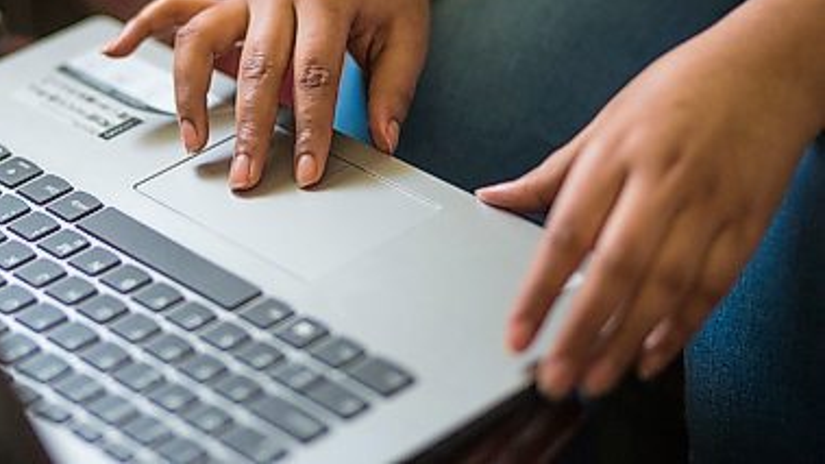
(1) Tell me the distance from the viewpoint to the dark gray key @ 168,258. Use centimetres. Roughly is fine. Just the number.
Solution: 105
